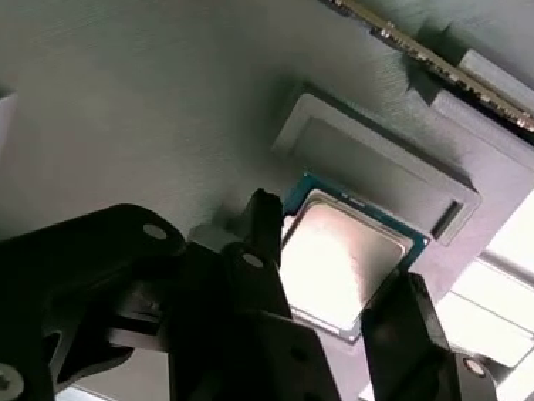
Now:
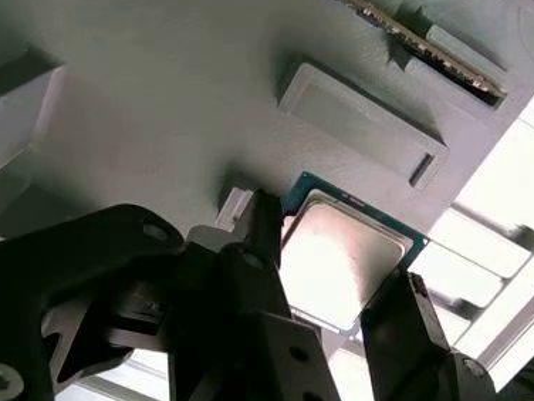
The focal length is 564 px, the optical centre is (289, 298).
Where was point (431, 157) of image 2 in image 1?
[458, 204]
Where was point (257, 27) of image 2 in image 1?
[247, 49]
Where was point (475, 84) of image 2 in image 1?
[519, 123]
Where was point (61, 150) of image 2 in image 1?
[15, 192]
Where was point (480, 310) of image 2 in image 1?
[508, 370]
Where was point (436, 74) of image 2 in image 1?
[470, 110]
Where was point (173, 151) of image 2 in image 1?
[148, 194]
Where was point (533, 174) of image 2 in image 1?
out of view
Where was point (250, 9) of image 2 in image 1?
[238, 27]
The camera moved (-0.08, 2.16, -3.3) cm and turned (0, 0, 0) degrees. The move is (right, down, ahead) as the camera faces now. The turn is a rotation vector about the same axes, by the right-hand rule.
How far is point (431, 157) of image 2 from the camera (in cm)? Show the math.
In image 1: (458, 204)
Lens distortion: small
With the camera's turn undone = (458, 204) rotated by (0, 0, 0) degrees = (458, 204)
Parallax in y = 204 - 157 = 47 px
Pixels from centre = 204 - 298 = -94 px
Depth = (focal length · move down - pixels from centre · move ahead) / parallax = (564 · 2.16 - (-94) · (-3.3)) / 47 = (1218.24 - 310.2) / 47 = 908.04 / 47 = 19.3 cm
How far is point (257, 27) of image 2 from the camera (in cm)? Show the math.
In image 1: (247, 49)
Lens distortion: small
With the camera's turn undone = (247, 49) rotated by (0, 0, 0) degrees = (247, 49)
Parallax in y = 49 - 27 = 22 px
Pixels from centre = 49 - 298 = -249 px
Depth = (focal length · move down - pixels from centre · move ahead) / parallax = (564 · 2.16 - (-249) · (-3.3)) / 22 = (1218.24 - 821.7) / 22 = 396.54 / 22 = 18.0 cm
